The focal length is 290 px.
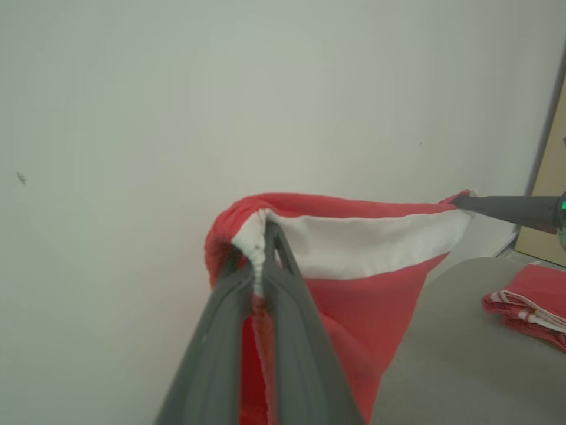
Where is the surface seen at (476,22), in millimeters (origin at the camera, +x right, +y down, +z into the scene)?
(391, -386, 614)

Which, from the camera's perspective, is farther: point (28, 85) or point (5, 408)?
point (5, 408)

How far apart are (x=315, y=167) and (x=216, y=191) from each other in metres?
0.160

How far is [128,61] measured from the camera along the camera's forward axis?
241mm

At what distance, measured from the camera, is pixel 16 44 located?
190mm

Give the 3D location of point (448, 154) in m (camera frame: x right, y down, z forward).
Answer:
(0.357, -0.126, 0.659)

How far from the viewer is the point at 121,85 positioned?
24.2 centimetres

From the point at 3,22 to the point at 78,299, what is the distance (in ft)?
0.760

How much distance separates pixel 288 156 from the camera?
15.12 inches

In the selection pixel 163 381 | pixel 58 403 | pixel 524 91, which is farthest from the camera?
pixel 524 91

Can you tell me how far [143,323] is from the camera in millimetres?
298

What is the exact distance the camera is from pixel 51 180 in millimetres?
220

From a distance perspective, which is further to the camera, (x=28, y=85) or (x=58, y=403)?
(x=58, y=403)

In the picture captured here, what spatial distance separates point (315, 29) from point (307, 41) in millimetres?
20

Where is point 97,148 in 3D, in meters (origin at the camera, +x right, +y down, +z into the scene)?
(-0.164, -0.057, 0.239)

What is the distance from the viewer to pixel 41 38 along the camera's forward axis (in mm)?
199

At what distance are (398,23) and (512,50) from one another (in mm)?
491

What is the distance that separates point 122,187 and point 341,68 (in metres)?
0.330

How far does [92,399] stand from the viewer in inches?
10.84

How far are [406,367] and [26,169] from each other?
46.7 cm

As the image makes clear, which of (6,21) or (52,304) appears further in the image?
(52,304)

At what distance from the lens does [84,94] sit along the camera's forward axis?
225 millimetres

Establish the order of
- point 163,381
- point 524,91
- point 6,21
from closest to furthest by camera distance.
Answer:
point 6,21
point 163,381
point 524,91
